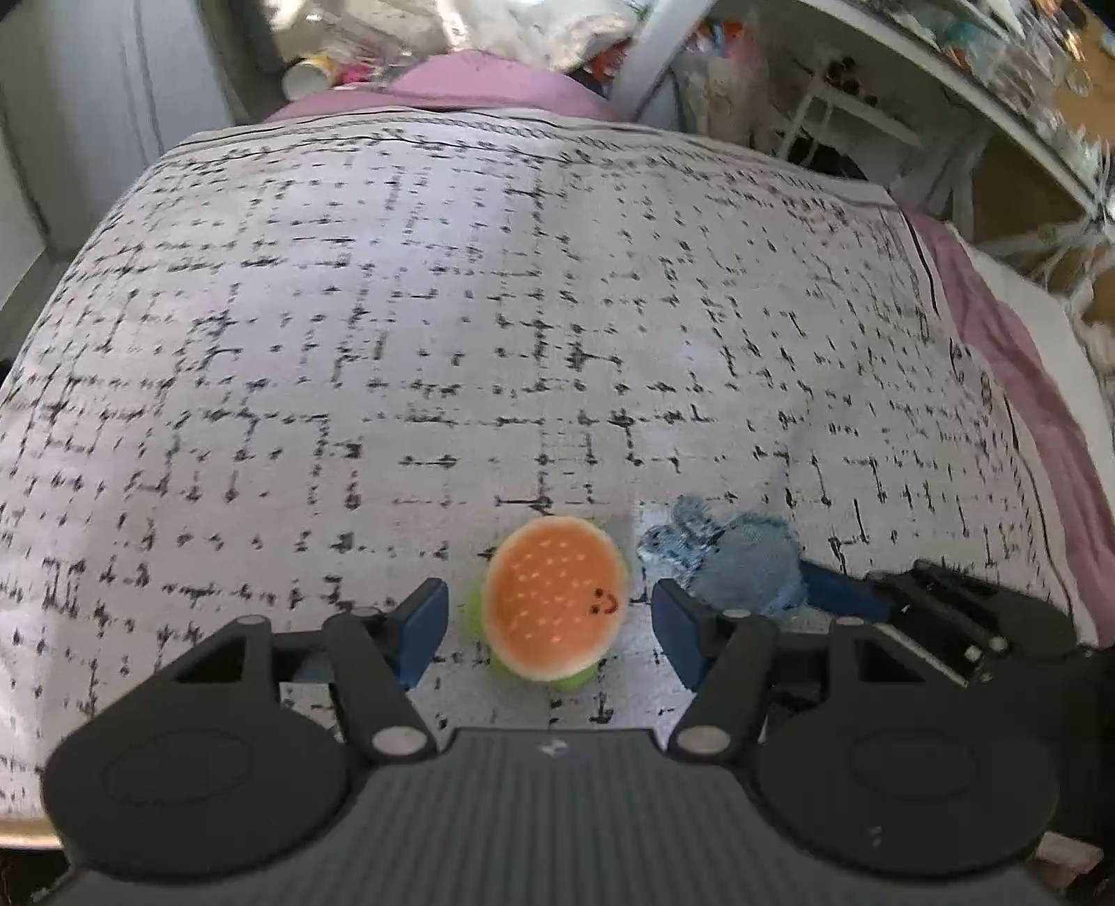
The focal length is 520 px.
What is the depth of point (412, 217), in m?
0.30
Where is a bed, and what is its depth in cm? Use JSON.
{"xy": [487, 313], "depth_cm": 27.0}
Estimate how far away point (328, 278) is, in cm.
26.8
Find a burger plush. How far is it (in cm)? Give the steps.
Position in the image: (553, 599)
Endpoints: (525, 679), (580, 519)
Apparent span = √((580 − 525)² + (679 − 519)²) = 169 px
Physical span ≈ 5.9 cm
Depth = focal length × physical span / apparent span = 520 × 5.9 / 169 = 18.2 cm
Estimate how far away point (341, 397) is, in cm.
23.2
